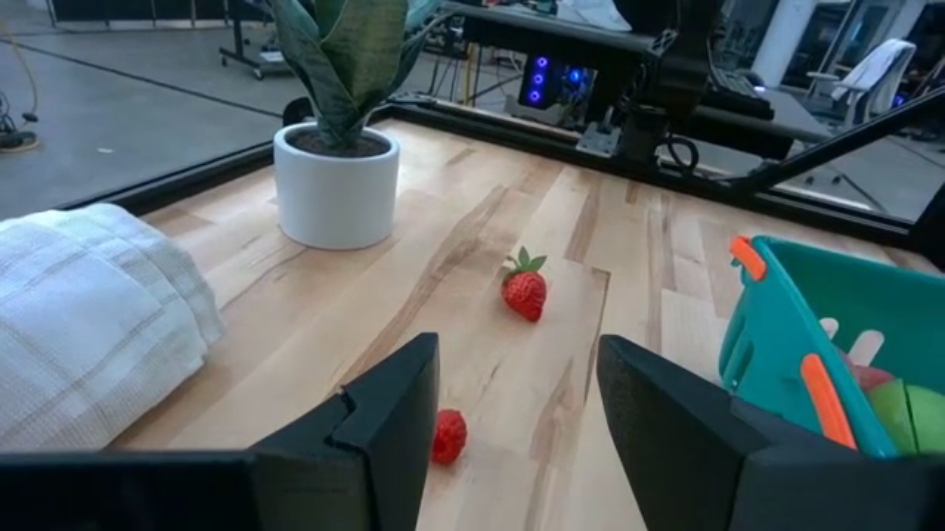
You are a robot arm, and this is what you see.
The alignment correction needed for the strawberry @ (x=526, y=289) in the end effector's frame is 27 millimeters right and 88 millimeters down.
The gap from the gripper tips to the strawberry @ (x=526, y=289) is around 268 millimeters.
